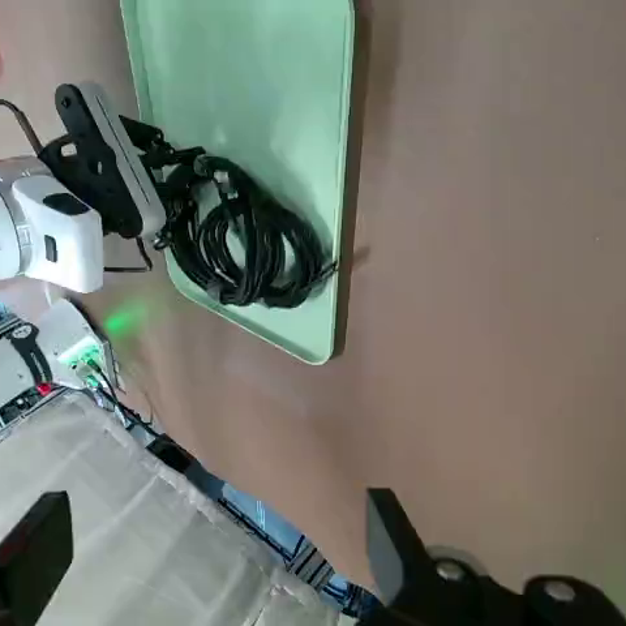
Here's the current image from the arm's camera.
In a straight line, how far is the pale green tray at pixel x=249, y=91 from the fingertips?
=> 390 millimeters
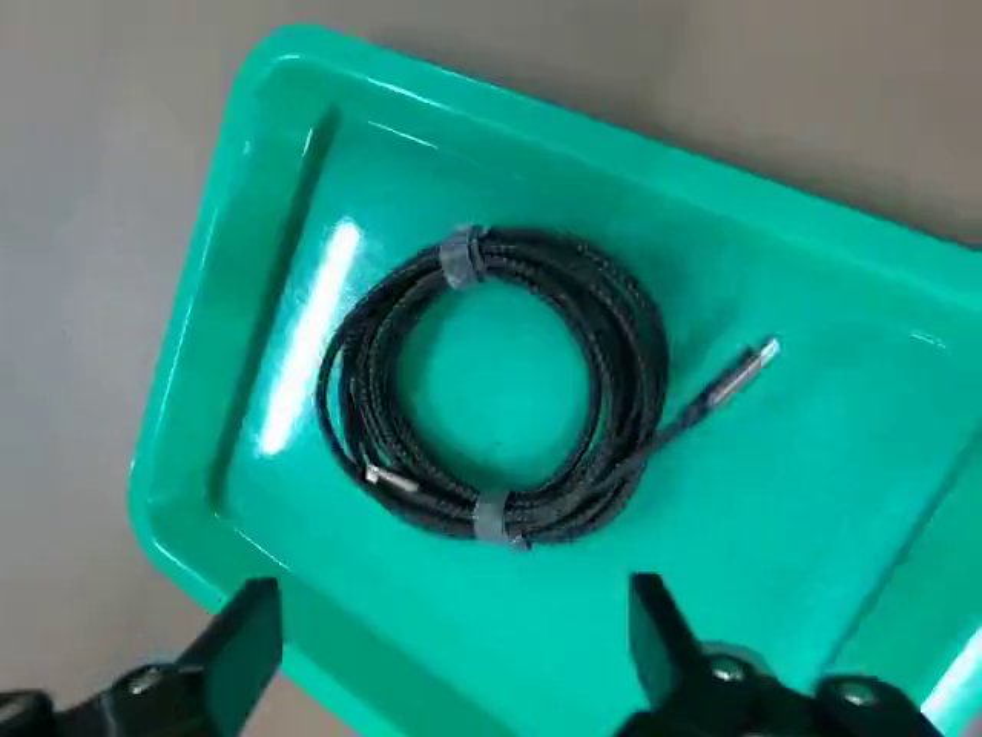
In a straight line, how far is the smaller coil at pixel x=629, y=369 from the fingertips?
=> 94 millimeters
